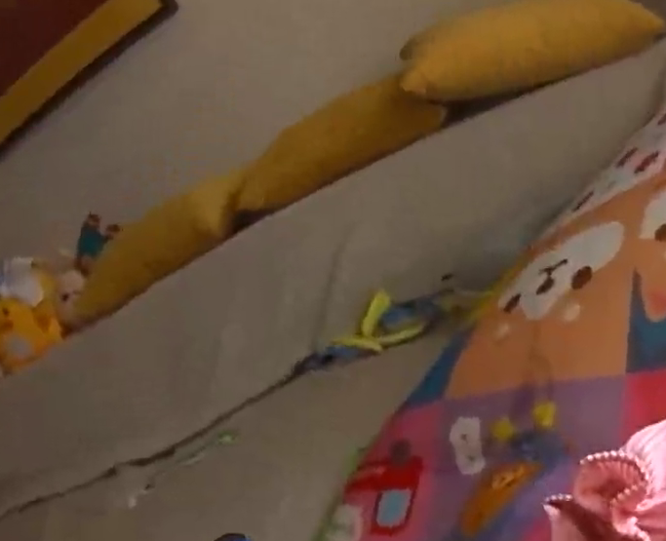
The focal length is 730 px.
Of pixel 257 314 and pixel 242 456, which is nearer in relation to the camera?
pixel 242 456

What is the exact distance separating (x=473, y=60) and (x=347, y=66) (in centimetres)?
37.4

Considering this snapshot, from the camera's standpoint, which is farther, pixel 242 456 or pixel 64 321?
pixel 64 321

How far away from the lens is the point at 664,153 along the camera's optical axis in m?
0.606

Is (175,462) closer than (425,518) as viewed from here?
No

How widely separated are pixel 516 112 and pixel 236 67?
62.8 cm

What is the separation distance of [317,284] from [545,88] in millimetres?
514

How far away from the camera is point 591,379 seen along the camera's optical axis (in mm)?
510

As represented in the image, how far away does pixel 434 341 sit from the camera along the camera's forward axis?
102.4cm

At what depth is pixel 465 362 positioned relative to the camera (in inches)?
25.85

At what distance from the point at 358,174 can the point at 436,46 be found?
262 millimetres

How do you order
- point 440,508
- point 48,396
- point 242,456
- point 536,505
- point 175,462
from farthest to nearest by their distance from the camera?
point 48,396
point 175,462
point 242,456
point 440,508
point 536,505

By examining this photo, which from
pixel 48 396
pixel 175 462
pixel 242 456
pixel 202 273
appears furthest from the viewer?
pixel 48 396

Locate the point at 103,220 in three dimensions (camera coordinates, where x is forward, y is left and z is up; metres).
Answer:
(1.640, 0.535, 0.124)

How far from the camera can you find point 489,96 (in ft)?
3.699

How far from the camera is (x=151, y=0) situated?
150.0 centimetres

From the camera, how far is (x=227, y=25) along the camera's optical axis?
1458mm

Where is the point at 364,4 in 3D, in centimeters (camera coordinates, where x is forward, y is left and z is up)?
(135.8, -4.2, 51.8)

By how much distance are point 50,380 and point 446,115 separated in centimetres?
105.0

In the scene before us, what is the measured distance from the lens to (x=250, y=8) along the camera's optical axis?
1436 mm

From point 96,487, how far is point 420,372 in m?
0.745

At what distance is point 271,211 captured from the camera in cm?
133.9

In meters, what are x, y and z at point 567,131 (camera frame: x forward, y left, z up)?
(1.081, -0.354, 0.223)
